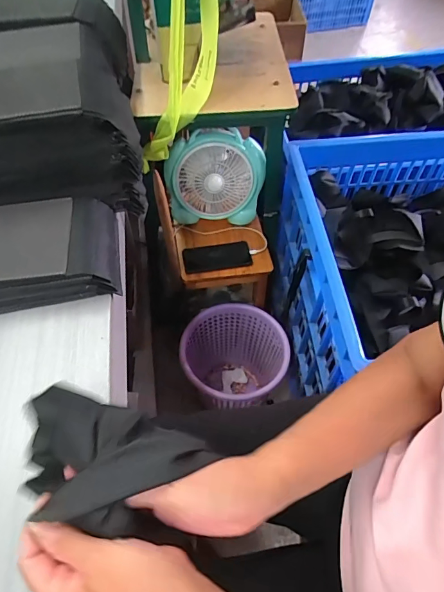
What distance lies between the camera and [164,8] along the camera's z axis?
74.4 centimetres

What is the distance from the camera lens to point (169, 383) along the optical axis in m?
1.192

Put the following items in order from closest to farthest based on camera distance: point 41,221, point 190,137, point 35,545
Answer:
point 35,545, point 41,221, point 190,137

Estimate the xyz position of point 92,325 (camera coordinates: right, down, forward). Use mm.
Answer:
(-173, 40, 515)

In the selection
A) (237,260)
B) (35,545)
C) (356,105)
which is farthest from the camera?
(356,105)

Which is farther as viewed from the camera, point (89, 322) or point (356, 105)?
point (356, 105)

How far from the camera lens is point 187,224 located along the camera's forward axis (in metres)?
1.048

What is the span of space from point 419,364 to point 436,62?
1405 millimetres

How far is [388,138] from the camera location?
3.247 feet

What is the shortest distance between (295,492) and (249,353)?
2.778ft

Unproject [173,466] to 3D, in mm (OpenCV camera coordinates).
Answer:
(-37, 127, 285)

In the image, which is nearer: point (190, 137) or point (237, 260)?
point (190, 137)

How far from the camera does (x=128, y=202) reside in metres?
0.635

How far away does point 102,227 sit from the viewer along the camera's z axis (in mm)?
589

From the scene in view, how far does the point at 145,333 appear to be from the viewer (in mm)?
1089

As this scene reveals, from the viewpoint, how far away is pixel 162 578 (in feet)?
0.845

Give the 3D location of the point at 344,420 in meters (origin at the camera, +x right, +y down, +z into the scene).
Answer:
(0.103, 0.107, 0.346)

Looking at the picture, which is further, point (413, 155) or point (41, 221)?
point (413, 155)

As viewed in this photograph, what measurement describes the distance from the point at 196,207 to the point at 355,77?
0.833m

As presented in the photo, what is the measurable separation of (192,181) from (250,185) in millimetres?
141

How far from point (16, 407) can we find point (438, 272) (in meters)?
0.911

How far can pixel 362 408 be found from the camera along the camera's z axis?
35.5cm

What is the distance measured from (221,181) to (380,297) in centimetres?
43.8
